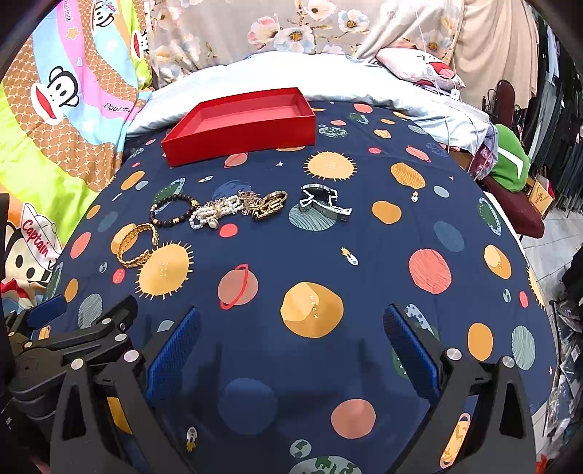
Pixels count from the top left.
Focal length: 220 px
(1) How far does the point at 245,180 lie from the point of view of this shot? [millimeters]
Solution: about 280 millimeters
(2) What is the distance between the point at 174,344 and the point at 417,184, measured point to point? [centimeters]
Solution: about 31.1 centimeters
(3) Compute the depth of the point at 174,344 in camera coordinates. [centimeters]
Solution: about 7.9 centimeters
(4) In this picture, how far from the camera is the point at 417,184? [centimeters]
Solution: about 26.3 centimeters
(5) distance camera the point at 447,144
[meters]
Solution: about 0.483 meters
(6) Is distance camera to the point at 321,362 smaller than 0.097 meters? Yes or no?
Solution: no
